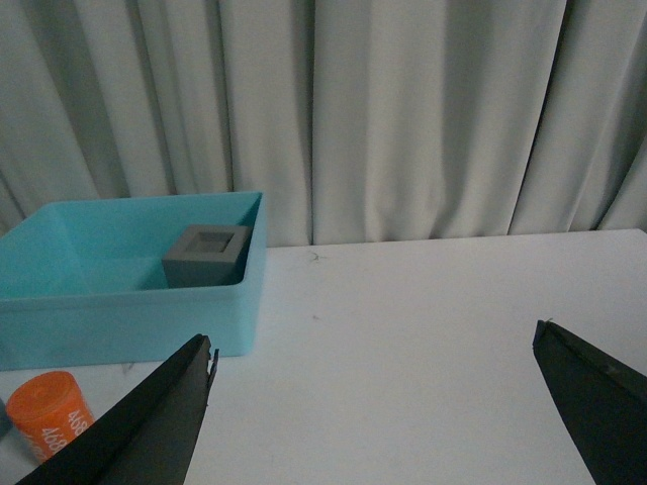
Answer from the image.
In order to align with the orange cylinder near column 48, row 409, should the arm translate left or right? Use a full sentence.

Relative to my fingers, the orange cylinder near column 48, row 409 is on my left.

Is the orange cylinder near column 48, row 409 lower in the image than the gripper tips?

Yes.

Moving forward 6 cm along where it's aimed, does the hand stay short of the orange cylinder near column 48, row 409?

yes

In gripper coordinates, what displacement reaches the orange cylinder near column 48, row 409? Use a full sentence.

The hand-frame displacement from the fingertips to the orange cylinder near column 48, row 409 is 21.7 cm to the left, 18.7 cm down and 12.3 cm forward.

